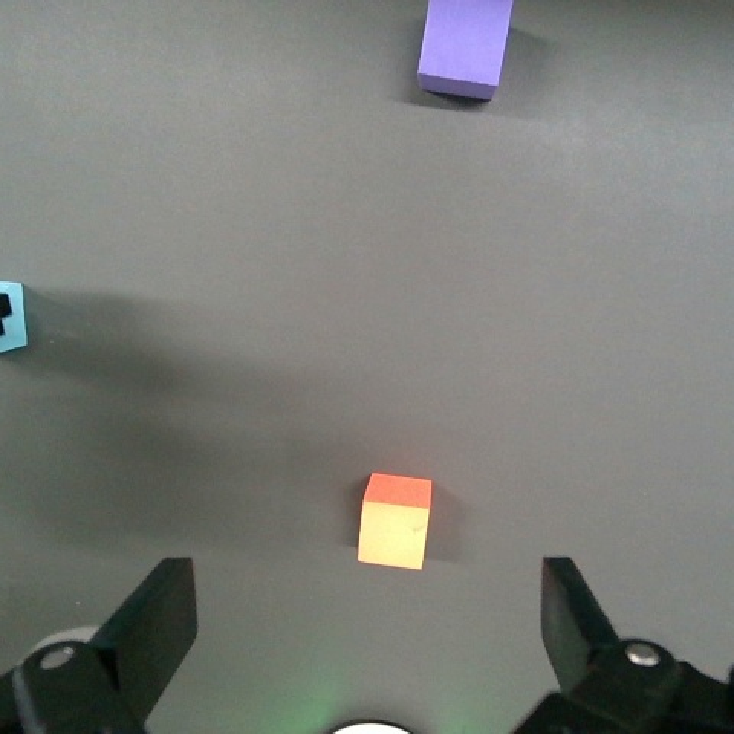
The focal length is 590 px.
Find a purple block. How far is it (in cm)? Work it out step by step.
Location: (464, 46)
Edges: (423, 39), (503, 51)
Span in the image = sqrt((503 - 423)**2 + (51 - 39)**2) = 81 px
Physical span ~ 6.0 cm
Distance from the camera = focal length * physical span / span in the image = 590 * 6.0 / 81 = 43.7 cm
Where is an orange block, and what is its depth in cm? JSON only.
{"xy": [395, 522], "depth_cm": 53.0}
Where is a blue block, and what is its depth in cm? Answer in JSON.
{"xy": [16, 329], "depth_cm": 56.5}
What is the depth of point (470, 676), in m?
0.628
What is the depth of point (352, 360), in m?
0.559
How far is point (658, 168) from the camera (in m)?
0.498
